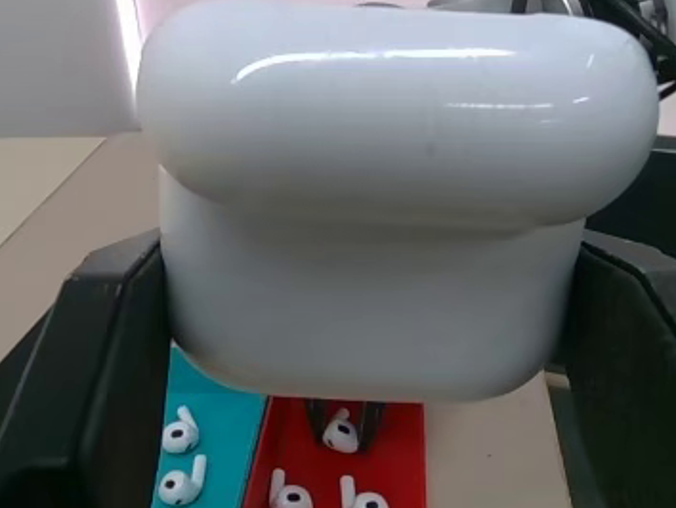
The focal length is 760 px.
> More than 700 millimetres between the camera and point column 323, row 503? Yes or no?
no
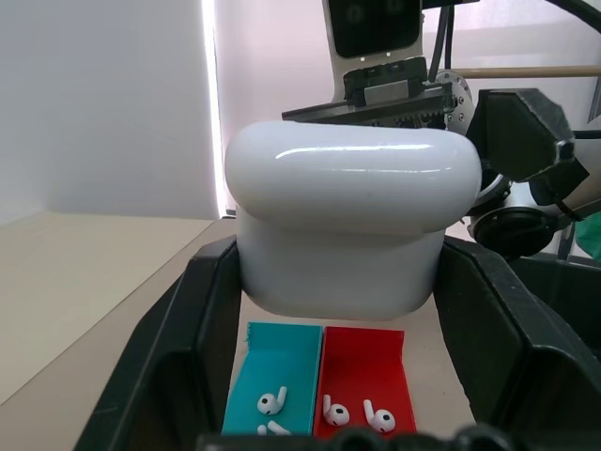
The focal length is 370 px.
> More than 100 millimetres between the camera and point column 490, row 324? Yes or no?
no
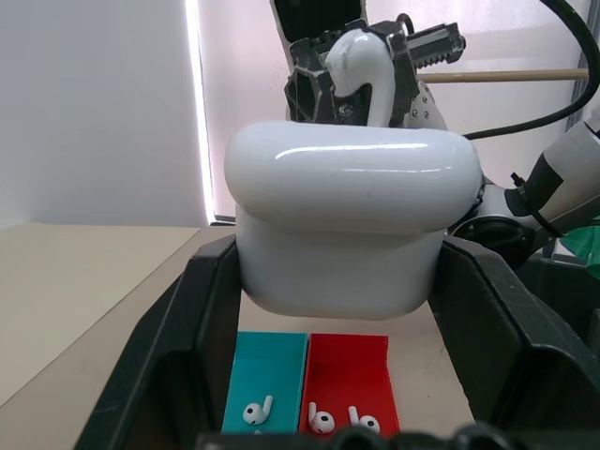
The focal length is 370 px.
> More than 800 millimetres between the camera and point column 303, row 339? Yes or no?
no
